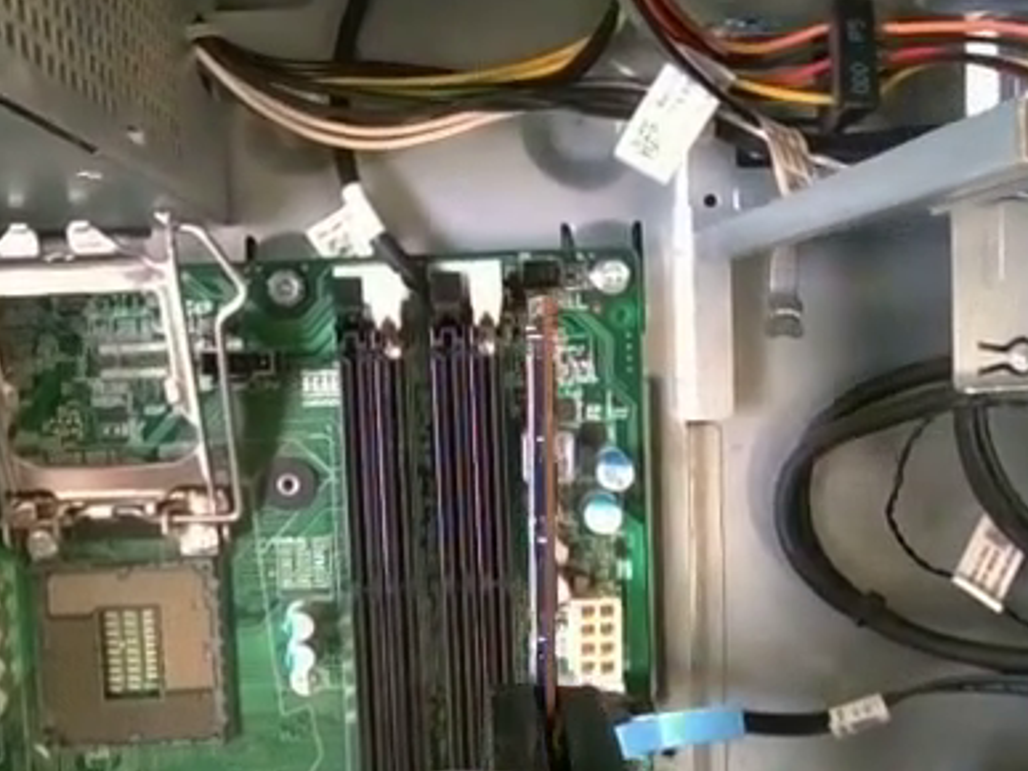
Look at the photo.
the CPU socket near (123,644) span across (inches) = 1.6
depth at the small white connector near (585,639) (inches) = 9.1
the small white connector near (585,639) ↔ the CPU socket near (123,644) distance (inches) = 4.1
